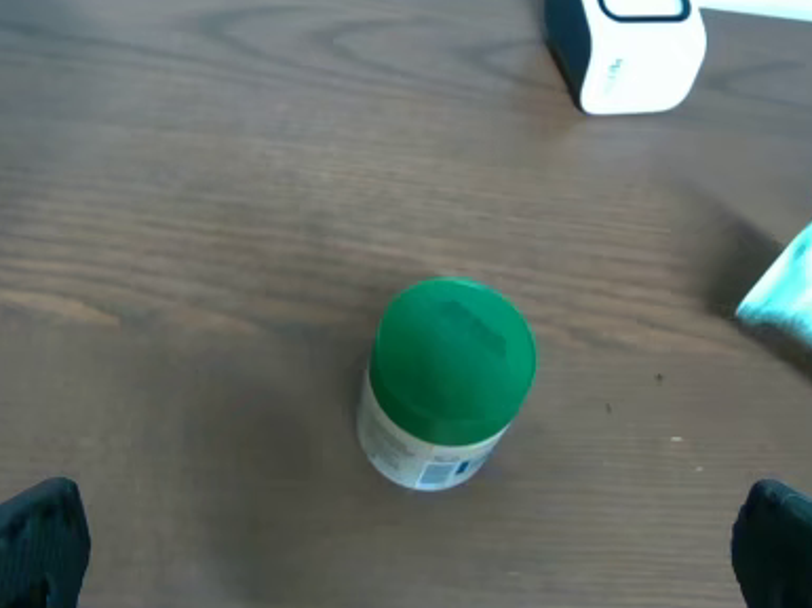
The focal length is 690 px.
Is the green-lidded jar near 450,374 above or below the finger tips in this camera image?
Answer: Above
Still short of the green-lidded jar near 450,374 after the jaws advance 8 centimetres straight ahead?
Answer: Yes
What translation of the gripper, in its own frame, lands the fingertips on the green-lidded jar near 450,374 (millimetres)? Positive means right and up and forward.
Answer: 17, -78, 151
